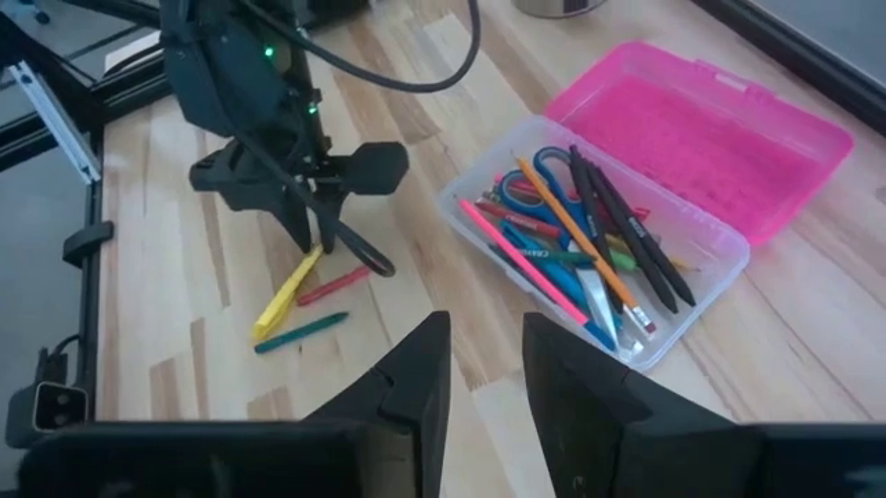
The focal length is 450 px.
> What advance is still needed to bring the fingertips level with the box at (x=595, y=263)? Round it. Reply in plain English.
About 0.23 metres.
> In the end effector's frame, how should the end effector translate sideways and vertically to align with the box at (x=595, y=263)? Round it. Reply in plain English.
Move 0.11 metres to the right and 0.07 metres down.
